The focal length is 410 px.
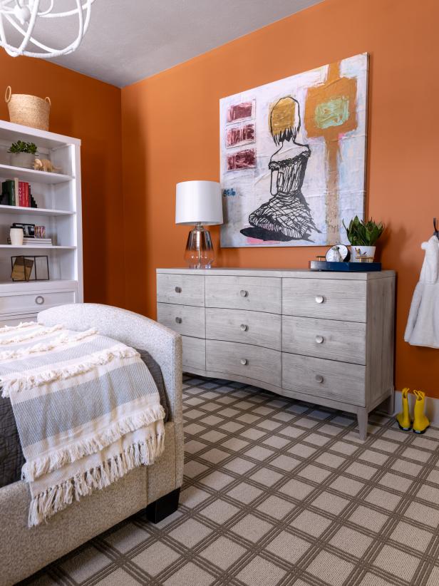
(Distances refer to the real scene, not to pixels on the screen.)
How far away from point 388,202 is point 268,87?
1282 millimetres

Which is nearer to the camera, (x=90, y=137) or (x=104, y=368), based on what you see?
(x=104, y=368)

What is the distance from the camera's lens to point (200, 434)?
2293 millimetres

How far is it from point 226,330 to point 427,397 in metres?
1.30

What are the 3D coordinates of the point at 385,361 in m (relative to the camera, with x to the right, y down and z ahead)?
(0.99, 0.41, 2.46)

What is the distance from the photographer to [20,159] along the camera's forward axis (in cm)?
312

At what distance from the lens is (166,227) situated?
12.7 feet

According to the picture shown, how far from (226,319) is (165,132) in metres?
2.01

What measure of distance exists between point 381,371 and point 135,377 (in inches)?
62.6

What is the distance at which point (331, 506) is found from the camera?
1.64 metres

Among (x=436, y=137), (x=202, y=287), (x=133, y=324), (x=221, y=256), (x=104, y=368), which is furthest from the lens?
(x=221, y=256)

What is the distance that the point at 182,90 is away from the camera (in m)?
3.64

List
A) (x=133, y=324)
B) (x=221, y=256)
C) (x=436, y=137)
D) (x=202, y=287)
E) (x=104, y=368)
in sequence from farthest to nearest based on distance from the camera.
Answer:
(x=221, y=256) > (x=202, y=287) > (x=436, y=137) > (x=133, y=324) > (x=104, y=368)

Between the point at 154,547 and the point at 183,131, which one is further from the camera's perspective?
the point at 183,131

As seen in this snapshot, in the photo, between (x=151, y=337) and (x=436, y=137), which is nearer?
(x=151, y=337)

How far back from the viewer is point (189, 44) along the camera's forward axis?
3301 millimetres

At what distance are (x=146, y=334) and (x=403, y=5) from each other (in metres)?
2.44

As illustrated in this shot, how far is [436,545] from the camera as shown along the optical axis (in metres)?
1.42

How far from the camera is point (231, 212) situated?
332 centimetres

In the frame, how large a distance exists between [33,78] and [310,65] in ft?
7.43

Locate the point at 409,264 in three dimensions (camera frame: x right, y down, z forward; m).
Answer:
(1.15, -0.17, 2.50)

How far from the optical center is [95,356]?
1403 millimetres

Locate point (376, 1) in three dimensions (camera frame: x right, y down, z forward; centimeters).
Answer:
(96, -178, 252)
